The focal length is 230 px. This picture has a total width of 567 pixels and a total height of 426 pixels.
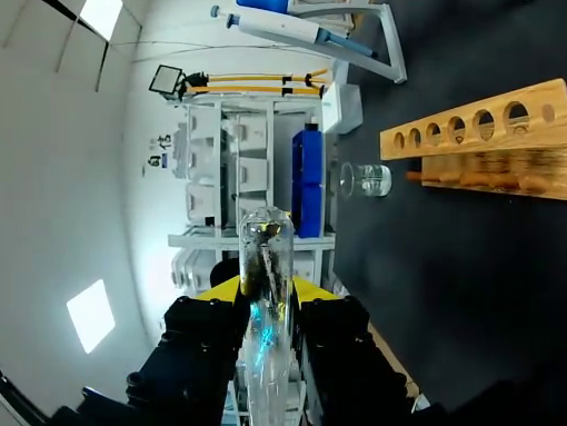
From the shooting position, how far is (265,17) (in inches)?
8.51

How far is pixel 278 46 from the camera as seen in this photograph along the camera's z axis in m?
2.089

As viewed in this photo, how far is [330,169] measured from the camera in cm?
217.0

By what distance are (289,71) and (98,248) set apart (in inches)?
107.01

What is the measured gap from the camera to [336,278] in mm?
2101

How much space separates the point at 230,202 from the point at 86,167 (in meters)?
1.494

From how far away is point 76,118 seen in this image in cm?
130.2

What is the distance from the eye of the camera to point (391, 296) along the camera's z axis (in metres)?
0.386

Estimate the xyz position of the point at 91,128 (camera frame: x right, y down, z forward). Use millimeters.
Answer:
(-1807, -761, 1555)

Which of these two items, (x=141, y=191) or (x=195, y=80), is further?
(x=141, y=191)

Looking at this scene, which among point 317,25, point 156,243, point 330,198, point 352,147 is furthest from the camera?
point 156,243

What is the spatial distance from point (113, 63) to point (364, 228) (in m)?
2.794

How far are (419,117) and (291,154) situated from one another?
2.085 meters

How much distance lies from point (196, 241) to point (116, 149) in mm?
1464

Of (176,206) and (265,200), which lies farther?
(176,206)

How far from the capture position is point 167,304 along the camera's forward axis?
2503 millimetres

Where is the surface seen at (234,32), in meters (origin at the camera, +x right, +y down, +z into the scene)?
(-0.536, -2.038, 2.047)

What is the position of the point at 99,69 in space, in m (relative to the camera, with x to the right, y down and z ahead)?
(-1.803, -1.378, 1.437)

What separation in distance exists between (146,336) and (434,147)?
11.999ft

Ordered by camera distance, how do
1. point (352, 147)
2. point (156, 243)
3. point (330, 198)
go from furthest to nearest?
point (156, 243) > point (330, 198) > point (352, 147)

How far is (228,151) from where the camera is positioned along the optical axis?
7.028 ft

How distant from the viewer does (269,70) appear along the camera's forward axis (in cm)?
214.0

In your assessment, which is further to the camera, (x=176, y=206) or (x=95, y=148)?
(x=176, y=206)
